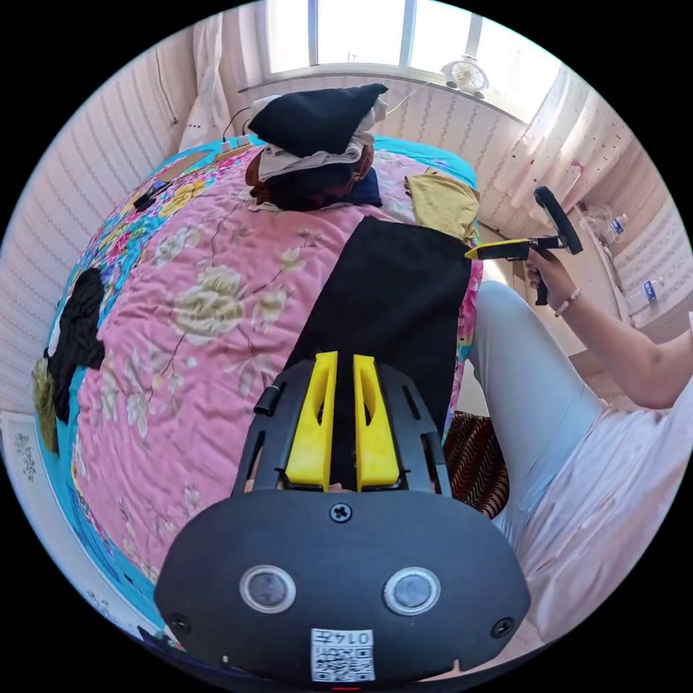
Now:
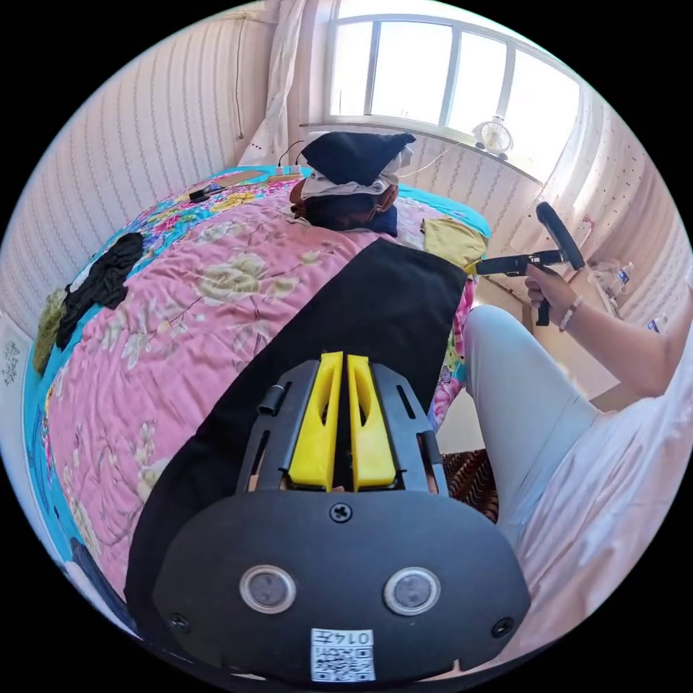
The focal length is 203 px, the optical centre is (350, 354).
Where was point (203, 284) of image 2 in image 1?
[179, 319]
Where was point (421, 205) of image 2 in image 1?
[398, 157]
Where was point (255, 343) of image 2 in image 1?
[263, 384]
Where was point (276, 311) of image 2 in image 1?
[274, 341]
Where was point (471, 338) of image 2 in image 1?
[478, 321]
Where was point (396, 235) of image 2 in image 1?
[381, 205]
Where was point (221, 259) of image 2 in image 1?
[189, 281]
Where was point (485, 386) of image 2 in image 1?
[494, 373]
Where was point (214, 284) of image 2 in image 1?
[192, 316]
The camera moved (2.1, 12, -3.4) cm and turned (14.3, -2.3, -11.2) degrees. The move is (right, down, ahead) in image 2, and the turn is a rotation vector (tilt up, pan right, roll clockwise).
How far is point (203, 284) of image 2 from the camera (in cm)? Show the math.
In image 1: (179, 319)
Lens distortion: too large to triangulate
Estimated depth ~ 42.1 cm
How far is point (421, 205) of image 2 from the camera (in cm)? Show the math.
In image 1: (398, 157)
Lens distortion: too large to triangulate
Estimated depth ~ 73.7 cm
